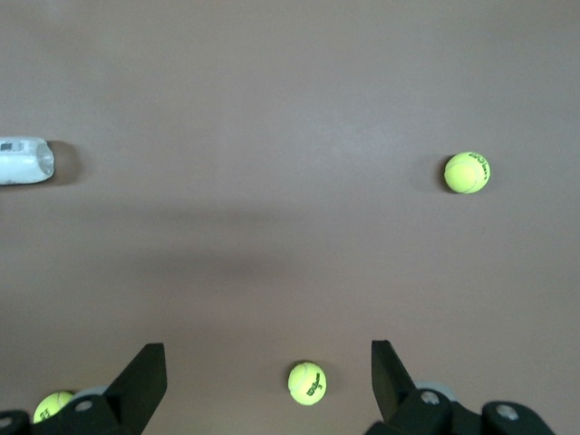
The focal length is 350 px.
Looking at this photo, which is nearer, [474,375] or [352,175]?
[352,175]

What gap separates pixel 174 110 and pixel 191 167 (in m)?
0.098

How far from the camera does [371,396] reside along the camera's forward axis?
66.3 centimetres

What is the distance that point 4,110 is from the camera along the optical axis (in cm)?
58.8

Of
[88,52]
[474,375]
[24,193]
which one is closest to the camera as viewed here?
[88,52]

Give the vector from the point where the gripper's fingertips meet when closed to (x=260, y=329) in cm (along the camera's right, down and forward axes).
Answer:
(-4.8, 14.3, 48.0)

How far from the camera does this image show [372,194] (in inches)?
23.76

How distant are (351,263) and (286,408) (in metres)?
0.311

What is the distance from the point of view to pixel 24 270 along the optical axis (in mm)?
629

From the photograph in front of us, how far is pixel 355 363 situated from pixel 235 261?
29.6 cm

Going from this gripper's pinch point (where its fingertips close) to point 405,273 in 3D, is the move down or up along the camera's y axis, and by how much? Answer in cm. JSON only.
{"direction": "down", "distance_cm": 3.7}

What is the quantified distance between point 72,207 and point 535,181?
0.806 m

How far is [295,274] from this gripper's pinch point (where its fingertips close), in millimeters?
465

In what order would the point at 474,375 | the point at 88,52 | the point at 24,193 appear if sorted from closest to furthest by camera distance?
the point at 88,52
the point at 24,193
the point at 474,375

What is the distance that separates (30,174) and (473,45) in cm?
74.6

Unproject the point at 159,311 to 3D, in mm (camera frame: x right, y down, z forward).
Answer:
(-243, 169, 640)

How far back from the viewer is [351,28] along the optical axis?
0.562 meters

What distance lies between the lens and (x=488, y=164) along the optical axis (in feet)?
1.946

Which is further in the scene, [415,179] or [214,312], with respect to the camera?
[214,312]

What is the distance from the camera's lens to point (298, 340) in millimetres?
647

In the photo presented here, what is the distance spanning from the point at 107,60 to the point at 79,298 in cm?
42.2

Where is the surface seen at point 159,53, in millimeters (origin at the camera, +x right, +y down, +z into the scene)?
(-219, -271, 571)

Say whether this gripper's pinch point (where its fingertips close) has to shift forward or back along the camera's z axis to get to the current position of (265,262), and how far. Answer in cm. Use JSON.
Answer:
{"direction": "forward", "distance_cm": 46.1}

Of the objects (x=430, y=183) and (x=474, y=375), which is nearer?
(x=430, y=183)

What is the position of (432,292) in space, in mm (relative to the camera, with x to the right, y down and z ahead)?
(253, 132, 629)

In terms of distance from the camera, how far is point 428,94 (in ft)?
1.893

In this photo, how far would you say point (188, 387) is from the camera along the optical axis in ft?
2.178
